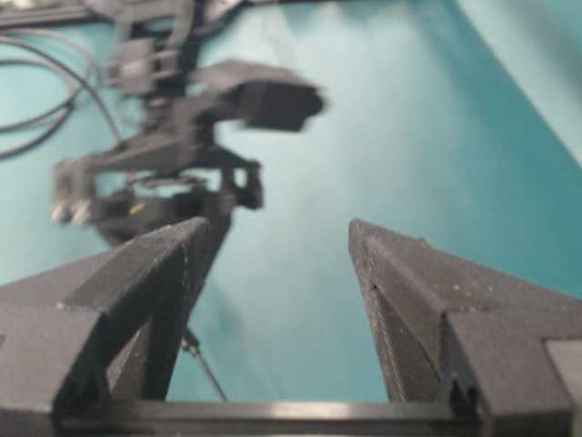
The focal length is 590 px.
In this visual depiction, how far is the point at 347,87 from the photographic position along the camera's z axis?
1.879ft

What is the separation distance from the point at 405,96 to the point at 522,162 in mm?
126

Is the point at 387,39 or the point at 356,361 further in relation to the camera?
the point at 387,39

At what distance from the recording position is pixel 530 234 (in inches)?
19.38

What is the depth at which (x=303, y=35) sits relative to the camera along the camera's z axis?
1.978 feet

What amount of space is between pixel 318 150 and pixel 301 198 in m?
0.06

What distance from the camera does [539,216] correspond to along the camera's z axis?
0.51m

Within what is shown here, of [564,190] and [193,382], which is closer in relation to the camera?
[193,382]

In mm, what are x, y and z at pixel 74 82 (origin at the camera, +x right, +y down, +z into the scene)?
(-184, -125, 510)

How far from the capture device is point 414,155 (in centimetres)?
52.9

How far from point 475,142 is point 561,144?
8.9 cm

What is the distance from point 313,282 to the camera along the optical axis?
44.0 cm

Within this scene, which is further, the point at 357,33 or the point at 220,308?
the point at 357,33

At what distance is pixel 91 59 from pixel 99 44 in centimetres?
2.4

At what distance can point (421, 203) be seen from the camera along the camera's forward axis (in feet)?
1.62

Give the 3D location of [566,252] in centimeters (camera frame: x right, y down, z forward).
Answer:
(23.0, 2.1, 48.7)

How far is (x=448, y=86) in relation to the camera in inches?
23.26

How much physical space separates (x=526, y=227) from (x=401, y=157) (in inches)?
4.78

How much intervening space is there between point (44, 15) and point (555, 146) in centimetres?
49.4

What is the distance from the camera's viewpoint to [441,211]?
49.2 cm

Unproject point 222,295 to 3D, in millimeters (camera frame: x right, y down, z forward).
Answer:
(-47, 49, 424)
